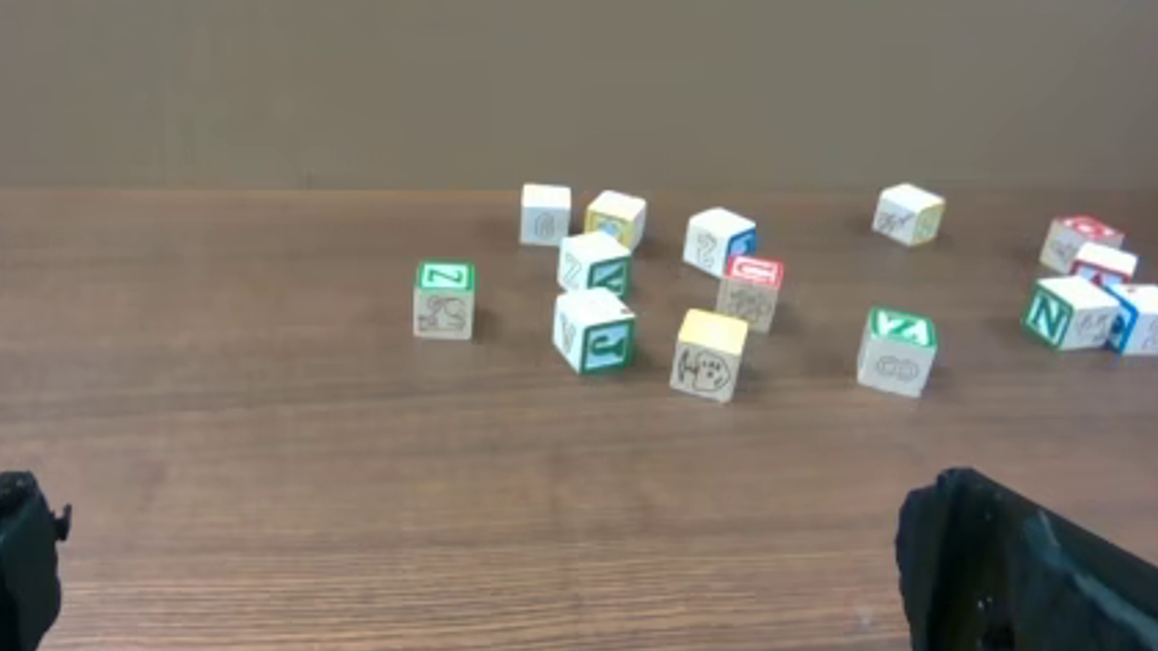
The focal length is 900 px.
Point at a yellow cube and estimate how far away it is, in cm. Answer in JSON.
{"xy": [715, 335], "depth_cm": 43.3}
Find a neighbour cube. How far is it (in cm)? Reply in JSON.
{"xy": [897, 348], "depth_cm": 43.8}
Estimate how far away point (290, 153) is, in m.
0.625
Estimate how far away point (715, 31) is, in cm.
61.8
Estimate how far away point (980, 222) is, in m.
0.637
